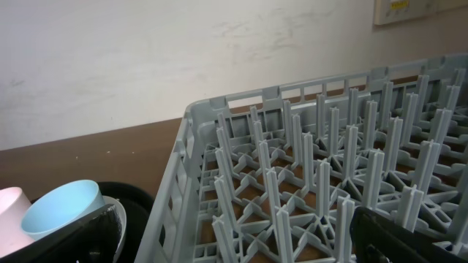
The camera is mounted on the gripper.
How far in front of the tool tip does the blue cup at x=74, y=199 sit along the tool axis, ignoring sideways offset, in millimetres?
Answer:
152 mm
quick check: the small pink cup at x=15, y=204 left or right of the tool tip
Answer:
Left
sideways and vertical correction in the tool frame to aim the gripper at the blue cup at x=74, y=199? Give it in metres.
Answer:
Left by 0.193 m, down by 0.124 m
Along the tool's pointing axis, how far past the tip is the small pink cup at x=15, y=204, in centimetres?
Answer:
13.4 cm
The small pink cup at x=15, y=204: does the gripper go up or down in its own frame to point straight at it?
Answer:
Down
